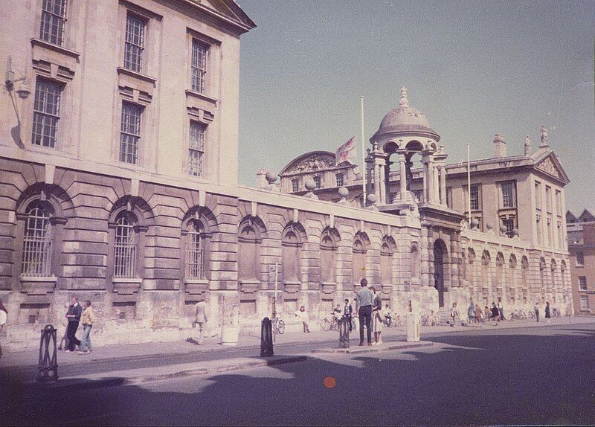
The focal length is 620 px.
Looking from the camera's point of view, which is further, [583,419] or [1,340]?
[1,340]

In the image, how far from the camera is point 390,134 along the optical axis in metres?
47.0

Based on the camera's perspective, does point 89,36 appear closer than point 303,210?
Yes

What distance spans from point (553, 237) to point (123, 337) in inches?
2450

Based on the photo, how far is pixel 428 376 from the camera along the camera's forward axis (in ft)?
43.6

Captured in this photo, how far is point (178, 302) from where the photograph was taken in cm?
2573

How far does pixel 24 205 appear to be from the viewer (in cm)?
2066

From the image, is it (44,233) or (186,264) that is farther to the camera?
(186,264)

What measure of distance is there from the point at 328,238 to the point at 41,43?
1998 cm

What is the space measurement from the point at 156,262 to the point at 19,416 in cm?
1602

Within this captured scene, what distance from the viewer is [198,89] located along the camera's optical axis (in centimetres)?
2828

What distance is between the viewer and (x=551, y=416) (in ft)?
29.5

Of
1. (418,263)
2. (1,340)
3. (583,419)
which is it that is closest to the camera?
(583,419)

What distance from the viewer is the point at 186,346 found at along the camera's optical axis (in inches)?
913

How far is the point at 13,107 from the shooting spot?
20422 millimetres

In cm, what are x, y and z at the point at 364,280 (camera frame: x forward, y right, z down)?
(1934, 209, 206)

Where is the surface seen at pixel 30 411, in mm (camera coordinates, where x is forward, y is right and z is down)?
(9289, -3977, 2948)

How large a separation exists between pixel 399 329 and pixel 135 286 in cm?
1860

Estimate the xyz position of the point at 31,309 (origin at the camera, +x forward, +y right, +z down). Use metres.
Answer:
(20.59, -8.77, 3.15)

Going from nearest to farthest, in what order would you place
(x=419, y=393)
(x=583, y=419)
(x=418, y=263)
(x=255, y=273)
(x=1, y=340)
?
(x=583, y=419)
(x=419, y=393)
(x=1, y=340)
(x=255, y=273)
(x=418, y=263)

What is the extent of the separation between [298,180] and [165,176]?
51596 millimetres

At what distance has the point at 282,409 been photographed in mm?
9391

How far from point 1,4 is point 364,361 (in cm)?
1614
